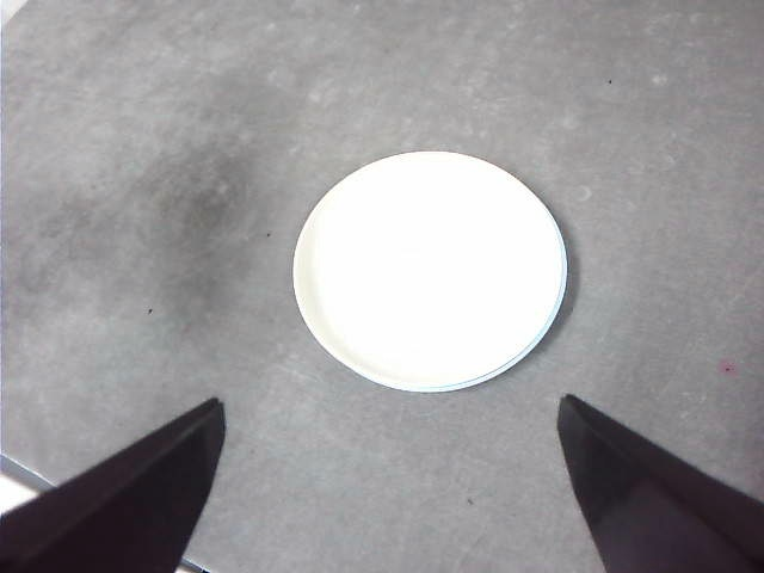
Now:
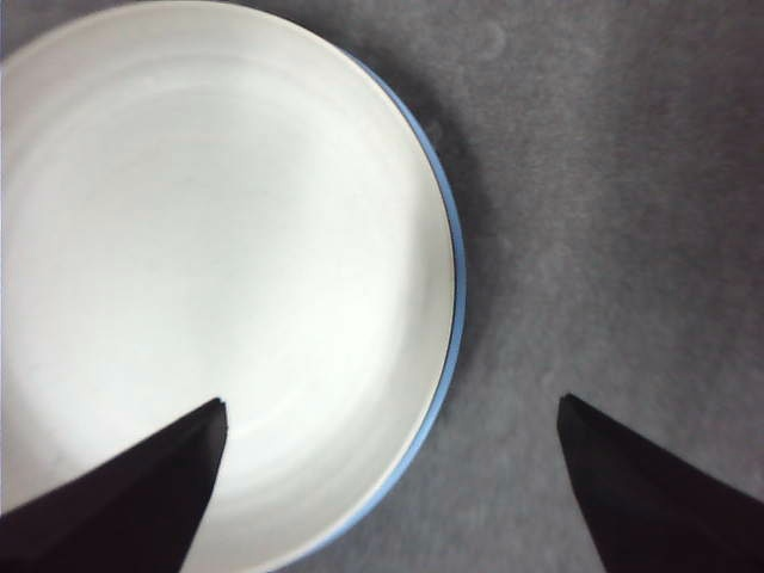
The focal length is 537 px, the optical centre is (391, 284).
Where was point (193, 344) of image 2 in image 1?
[415, 301]
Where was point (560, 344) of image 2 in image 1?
[607, 324]
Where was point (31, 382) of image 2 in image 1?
[329, 304]
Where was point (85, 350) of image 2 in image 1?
[358, 295]
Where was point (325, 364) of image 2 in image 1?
[484, 317]
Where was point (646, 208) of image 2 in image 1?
[653, 271]
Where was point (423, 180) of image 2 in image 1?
[548, 238]
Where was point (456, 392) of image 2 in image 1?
[550, 340]
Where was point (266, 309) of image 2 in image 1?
[456, 290]
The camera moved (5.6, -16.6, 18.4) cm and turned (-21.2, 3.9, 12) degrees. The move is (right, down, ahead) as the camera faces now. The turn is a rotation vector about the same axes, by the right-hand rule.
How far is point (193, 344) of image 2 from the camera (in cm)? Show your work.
Same point in image 1: (415, 301)
Lens distortion: small
With the camera's turn undone = (415, 301) rotated by (21.2, -3.9, -12) degrees = (360, 95)
Parallax in y = 95 − 344 = -249 px
Pixels from centre = 95 − 284 = -189 px
Depth = (focal length × move down − pixels from centre × move ahead) / parallax = (537 × (-16.6) − (-189) × 18.4) / (-249) = (-8914.2 − (-3477.6)) / (-249) = -5436.6 / (-249) = 21.8 cm
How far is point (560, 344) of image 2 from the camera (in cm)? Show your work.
Same point in image 1: (607, 324)
Lens distortion: small
With the camera's turn undone = (607, 324) rotated by (21.2, -3.9, -12) degrees = (559, 79)
Parallax in y = 79 − 344 = -265 px
Pixels from centre = 79 − 284 = -205 px
Depth = (focal length × move down − pixels from centre × move ahead) / parallax = (537 × (-16.6) − (-205) × 18.4) / (-265) = (-8914.2 − (-3772)) / (-265) = -5142.2 / (-265) = 19.4 cm
